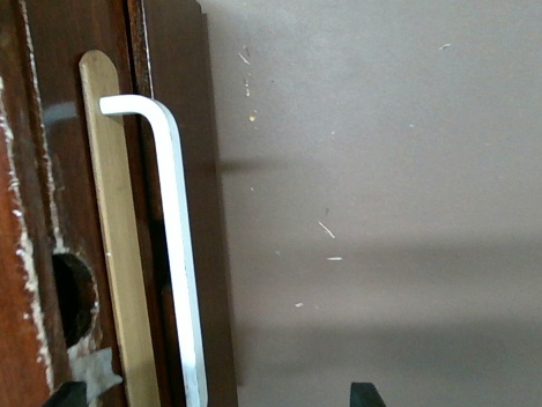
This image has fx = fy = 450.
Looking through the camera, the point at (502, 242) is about 32 centimeters away.
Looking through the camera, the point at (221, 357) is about 32 centimeters away.
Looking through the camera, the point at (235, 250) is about 36 centimeters away.
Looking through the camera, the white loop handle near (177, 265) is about 20 centimeters away.
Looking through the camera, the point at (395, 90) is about 32 centimeters away.
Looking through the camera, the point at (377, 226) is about 34 centimeters away.
